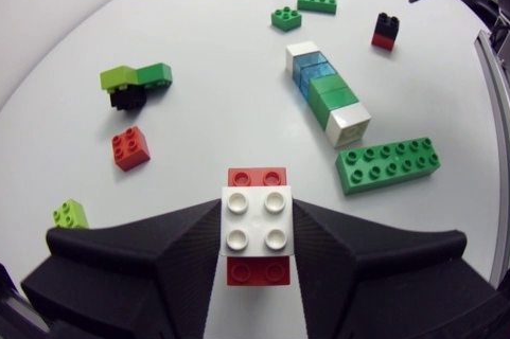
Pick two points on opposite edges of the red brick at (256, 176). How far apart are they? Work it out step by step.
Actual size ≈ 3.0 cm
Endpoints: (228, 176), (285, 176)
Size in pixels = 285 - 228 = 57 px
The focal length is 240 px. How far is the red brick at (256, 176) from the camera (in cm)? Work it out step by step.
Distance = focal length * actual size / size in pixels = 240 * 3.0 / 57 = 12.6 cm
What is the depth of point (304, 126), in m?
0.222
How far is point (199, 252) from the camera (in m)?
0.065
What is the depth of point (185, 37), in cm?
32.5
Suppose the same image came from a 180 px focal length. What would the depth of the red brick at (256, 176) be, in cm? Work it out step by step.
Distance = focal length * actual size / size in pixels = 180 * 3.0 / 57 = 9.5 cm
